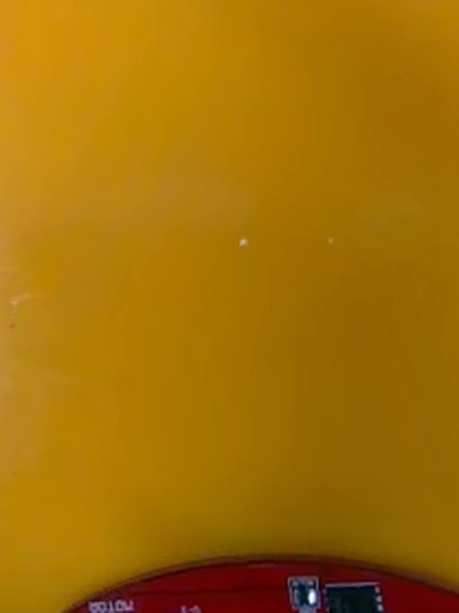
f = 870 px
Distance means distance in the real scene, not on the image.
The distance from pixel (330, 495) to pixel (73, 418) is 1.3 inches.
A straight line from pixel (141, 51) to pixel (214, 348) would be 1.3 inches long.
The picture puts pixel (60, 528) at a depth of 4.3 inches.
